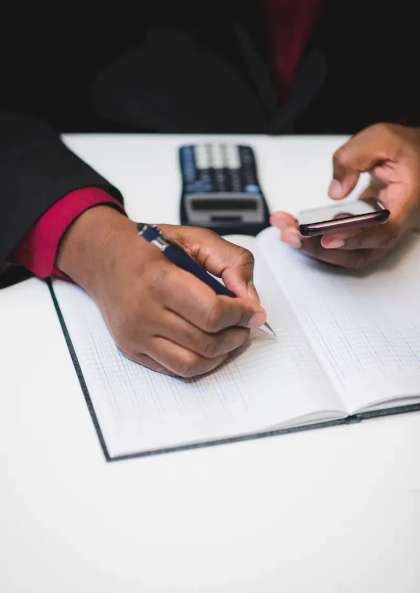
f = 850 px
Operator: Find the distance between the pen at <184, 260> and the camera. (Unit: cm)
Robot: 59.7 cm.
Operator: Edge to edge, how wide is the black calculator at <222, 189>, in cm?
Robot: 8.4 cm.
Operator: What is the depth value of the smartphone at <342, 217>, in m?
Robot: 0.674 m.
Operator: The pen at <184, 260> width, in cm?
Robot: 1.0 cm.
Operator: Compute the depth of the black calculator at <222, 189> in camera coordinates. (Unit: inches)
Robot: 30.9 in.
